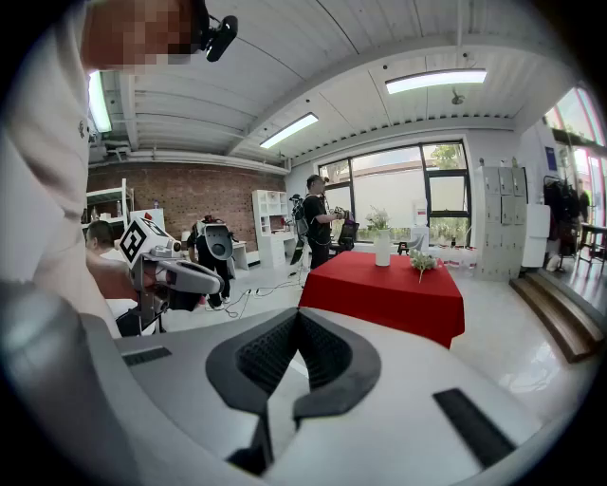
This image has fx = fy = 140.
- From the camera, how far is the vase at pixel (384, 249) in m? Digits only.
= 0.84
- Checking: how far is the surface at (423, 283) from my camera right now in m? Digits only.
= 0.56
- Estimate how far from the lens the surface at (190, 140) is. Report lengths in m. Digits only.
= 2.10
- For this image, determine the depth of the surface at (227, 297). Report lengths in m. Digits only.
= 1.94
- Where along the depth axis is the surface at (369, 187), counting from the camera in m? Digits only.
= 3.21
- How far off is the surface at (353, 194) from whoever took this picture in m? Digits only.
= 3.44
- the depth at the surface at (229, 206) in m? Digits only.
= 3.18
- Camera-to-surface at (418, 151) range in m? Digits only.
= 2.28
